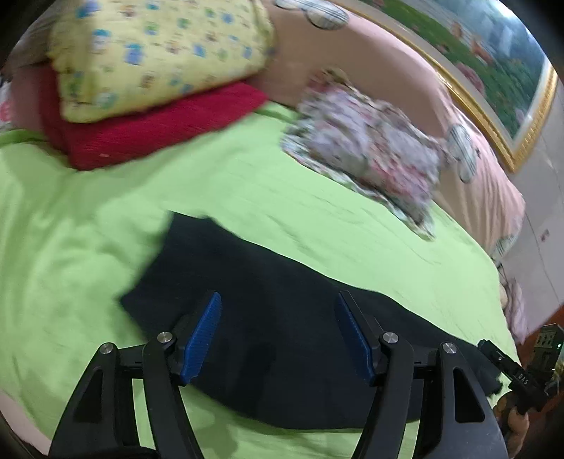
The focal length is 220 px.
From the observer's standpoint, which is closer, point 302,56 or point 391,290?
point 391,290

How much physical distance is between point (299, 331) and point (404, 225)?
0.430 m

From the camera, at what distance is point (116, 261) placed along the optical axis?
0.157 m

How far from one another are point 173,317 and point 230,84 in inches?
19.77

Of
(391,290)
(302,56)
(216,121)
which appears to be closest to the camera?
(391,290)

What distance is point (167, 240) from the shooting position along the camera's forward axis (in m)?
0.146

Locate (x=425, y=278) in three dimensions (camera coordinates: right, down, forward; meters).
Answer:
(0.308, 0.087, 0.370)

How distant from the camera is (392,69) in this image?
36.6 centimetres

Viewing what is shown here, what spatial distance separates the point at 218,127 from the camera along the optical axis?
358 millimetres

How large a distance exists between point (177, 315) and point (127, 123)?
0.265m

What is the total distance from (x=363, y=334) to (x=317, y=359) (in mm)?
105

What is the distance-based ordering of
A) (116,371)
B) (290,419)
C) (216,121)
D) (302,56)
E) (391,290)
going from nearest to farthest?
(116,371) < (290,419) < (391,290) < (216,121) < (302,56)

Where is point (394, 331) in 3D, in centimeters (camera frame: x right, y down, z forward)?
(14.3, 11.5, 21.9)

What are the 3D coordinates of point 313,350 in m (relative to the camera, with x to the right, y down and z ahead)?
(0.030, 0.095, 0.163)

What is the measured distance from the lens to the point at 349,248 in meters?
0.318

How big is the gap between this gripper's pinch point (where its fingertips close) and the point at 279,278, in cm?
5.0

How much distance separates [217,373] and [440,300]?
444 mm

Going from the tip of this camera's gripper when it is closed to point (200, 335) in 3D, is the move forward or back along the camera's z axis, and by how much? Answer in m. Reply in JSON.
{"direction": "back", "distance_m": 0.053}

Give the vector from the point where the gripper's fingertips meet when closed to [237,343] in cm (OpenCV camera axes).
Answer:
(-2.8, 3.9, 0.6)

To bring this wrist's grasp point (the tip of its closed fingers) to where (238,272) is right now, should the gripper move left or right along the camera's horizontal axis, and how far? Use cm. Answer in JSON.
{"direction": "left", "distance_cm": 3.0}

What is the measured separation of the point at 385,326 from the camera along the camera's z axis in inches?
8.68

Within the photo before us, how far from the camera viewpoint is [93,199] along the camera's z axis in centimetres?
17.2

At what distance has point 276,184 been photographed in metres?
0.342

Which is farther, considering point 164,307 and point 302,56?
point 302,56

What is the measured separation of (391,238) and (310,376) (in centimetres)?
34.3

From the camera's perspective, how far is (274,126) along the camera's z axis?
46.8 centimetres

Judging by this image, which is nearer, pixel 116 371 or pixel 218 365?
pixel 116 371
